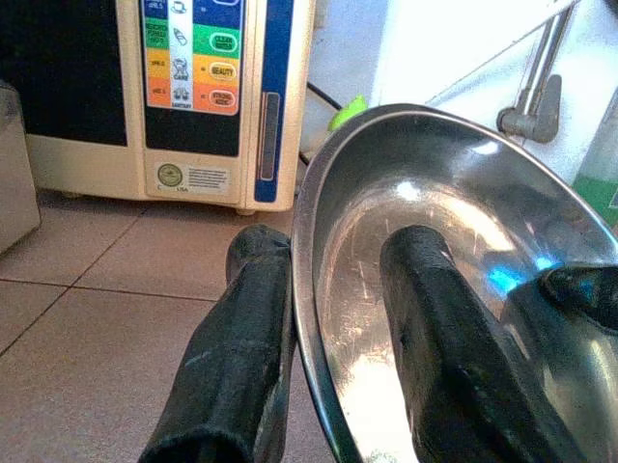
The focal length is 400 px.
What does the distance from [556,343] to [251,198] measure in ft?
0.758

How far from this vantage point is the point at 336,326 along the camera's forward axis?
4.73 inches

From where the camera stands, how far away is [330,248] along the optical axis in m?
0.134

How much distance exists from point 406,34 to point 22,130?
1.228 ft

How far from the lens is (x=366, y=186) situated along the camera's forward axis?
0.519ft

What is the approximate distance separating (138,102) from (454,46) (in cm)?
34.5

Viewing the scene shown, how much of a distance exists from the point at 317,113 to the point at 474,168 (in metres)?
0.290

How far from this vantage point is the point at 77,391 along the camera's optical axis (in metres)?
0.171

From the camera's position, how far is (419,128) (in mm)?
164

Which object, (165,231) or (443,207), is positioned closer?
(443,207)

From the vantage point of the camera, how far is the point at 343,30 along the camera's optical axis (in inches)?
16.60

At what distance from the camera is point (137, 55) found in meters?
0.272

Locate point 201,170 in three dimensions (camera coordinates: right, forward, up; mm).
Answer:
(-88, 308, 48)

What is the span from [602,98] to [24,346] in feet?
2.010

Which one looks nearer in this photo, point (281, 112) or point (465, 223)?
point (465, 223)

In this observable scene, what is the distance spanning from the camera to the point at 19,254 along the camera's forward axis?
0.254 metres

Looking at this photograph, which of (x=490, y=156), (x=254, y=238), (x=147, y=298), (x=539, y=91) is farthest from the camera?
(x=539, y=91)

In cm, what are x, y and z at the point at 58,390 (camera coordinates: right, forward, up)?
(-11.2, 17.0, -7.0)

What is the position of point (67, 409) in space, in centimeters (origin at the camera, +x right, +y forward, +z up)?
(-10.3, 16.2, -7.5)

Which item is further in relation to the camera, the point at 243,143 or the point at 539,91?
the point at 539,91

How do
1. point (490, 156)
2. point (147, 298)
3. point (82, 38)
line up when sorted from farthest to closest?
point (82, 38), point (147, 298), point (490, 156)

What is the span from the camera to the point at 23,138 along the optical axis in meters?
0.242

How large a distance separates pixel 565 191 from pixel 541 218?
1.7cm
